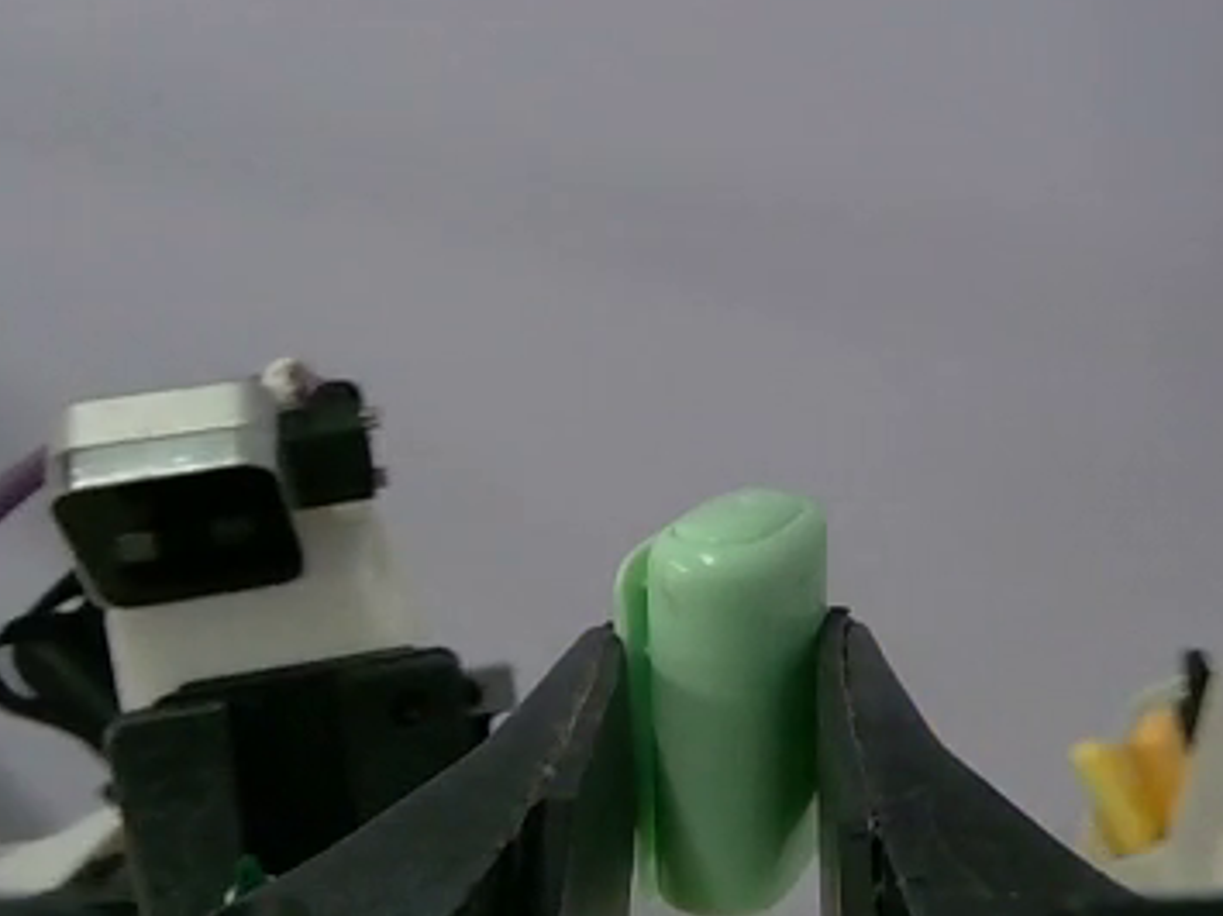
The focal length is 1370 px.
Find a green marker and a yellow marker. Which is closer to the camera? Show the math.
Green marker: pixel (721, 597), depth ~ 13.2 cm
Yellow marker: pixel (1159, 742), depth ~ 51.5 cm
Depths: 13.2 < 51.5
Answer: green marker
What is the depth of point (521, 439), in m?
0.677
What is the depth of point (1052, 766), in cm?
72.1
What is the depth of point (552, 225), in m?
0.641
